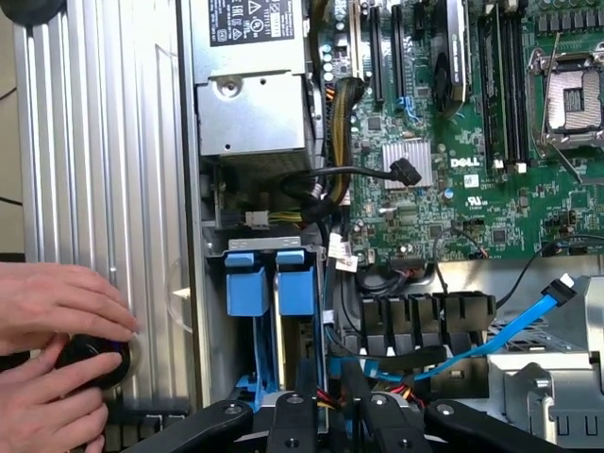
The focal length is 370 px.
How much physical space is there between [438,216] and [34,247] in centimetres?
43.4

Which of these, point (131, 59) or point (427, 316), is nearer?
point (427, 316)

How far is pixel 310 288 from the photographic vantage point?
0.23 m

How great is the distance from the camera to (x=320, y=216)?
0.30 metres

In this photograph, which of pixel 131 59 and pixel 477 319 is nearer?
pixel 477 319

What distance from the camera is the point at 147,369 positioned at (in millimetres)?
400

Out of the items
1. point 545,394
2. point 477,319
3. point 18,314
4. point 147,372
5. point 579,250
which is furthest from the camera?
point 147,372

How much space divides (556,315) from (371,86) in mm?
259

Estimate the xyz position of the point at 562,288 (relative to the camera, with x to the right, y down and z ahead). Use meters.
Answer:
(0.168, 0.037, 0.236)

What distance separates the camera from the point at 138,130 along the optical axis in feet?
1.33

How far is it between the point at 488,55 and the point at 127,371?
1.526 ft

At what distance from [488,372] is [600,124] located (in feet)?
0.83

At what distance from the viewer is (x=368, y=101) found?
0.36 meters

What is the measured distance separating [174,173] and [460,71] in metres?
0.29

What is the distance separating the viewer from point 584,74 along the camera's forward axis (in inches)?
13.40

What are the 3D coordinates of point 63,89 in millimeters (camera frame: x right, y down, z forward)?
(-265, -158, 410)

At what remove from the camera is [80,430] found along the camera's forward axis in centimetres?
29.9

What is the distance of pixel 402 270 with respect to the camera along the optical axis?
0.35m

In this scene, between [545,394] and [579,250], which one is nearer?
[545,394]

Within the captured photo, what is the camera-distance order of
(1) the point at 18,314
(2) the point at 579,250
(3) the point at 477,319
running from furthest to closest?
(2) the point at 579,250 > (1) the point at 18,314 > (3) the point at 477,319

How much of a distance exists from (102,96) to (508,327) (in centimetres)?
44.5

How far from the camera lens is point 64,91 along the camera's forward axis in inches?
16.15

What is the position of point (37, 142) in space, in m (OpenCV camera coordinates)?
(-0.296, -0.100, 0.412)
